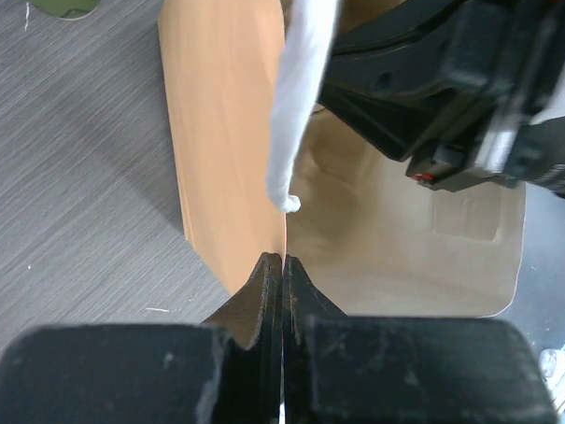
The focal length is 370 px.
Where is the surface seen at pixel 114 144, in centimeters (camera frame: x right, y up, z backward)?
(-16.0, 6.4, -34.9)

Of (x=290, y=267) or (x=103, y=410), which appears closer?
(x=103, y=410)

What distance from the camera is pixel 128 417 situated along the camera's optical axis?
2.9 centimetres

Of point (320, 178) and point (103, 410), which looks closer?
point (103, 410)

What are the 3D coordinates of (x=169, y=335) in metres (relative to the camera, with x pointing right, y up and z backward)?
(-0.010, -0.011, -0.034)

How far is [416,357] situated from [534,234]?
0.658 m

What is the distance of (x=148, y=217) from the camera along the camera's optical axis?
1.216ft

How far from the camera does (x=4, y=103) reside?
1.035ft

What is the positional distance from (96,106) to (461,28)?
33.0 cm

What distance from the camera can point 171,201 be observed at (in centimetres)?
37.6

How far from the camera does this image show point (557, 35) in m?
0.095

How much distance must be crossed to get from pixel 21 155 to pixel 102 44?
122 millimetres

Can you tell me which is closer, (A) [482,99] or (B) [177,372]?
(B) [177,372]

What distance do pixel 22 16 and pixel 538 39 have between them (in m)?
0.376

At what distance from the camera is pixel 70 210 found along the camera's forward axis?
1.135 ft

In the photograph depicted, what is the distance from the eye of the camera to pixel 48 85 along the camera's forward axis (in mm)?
324

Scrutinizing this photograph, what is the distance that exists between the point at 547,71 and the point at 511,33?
0.014 metres

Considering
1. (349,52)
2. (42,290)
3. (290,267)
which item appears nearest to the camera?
(290,267)

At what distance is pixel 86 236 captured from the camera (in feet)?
1.163

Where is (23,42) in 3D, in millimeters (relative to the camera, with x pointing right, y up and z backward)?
(-220, 144, -313)

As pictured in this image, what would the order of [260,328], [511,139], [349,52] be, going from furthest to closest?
1. [349,52]
2. [511,139]
3. [260,328]

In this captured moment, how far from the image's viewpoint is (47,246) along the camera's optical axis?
0.344m

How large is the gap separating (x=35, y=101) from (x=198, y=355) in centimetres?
37.4
